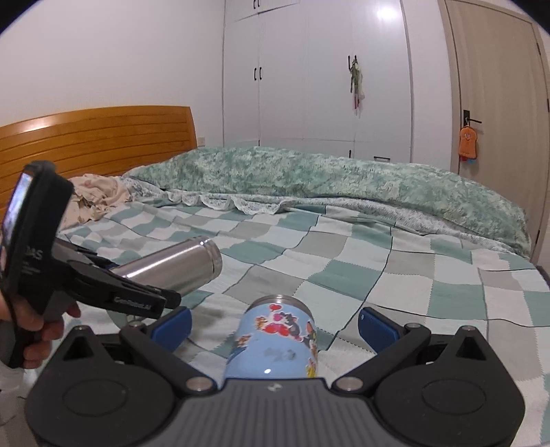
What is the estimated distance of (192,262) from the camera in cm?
26.9

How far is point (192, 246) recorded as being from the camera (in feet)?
0.920

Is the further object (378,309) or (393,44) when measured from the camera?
(393,44)

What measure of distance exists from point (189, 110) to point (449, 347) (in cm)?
228.0

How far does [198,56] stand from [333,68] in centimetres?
122.1

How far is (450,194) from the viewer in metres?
0.595

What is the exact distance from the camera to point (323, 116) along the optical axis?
177.7cm

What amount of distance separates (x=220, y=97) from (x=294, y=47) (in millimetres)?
889

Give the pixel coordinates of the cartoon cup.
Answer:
(278, 339)

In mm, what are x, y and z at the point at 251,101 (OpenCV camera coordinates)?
(-242, -1321, 2037)

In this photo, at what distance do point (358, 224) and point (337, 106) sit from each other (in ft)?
4.872

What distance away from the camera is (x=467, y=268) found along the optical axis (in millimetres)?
399

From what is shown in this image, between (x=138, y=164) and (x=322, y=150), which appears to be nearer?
(x=138, y=164)

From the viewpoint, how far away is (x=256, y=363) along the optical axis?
178mm

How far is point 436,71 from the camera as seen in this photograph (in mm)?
1197

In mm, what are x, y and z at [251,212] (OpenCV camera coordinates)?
(-78, -105, 762)

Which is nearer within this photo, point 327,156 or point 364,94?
point 327,156

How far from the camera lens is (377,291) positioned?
37.7 centimetres
